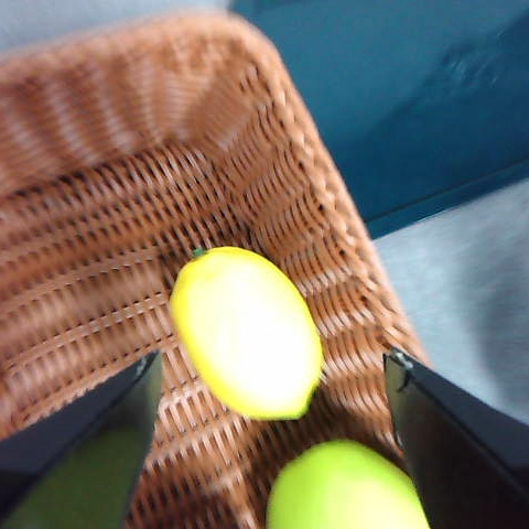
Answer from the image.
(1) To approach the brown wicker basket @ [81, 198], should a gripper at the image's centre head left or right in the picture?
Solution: Left
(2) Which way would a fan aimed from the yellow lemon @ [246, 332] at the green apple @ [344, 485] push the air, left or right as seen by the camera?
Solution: Right
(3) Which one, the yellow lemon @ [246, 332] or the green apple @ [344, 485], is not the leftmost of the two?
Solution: The green apple
